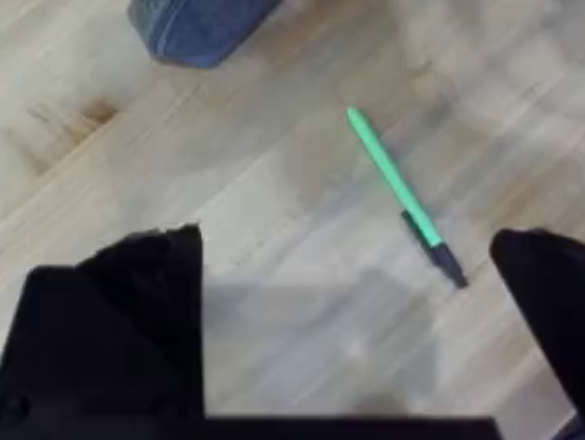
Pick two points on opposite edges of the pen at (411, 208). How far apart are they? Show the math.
True span: about 14.4 cm
Endpoints: (347, 109), (461, 286)
Span in the image = sqrt((461 - 347)^2 + (286 - 109)^2) = 211 px
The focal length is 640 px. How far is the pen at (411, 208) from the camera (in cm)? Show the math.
Depth = focal length * true span / span in the image = 640 * 14.4 / 211 = 43.7 cm
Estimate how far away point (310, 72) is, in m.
0.466
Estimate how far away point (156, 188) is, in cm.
44.9
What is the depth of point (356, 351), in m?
0.428
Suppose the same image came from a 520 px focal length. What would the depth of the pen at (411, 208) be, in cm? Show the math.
Depth = focal length * true span / span in the image = 520 * 14.4 / 211 = 35.5 cm
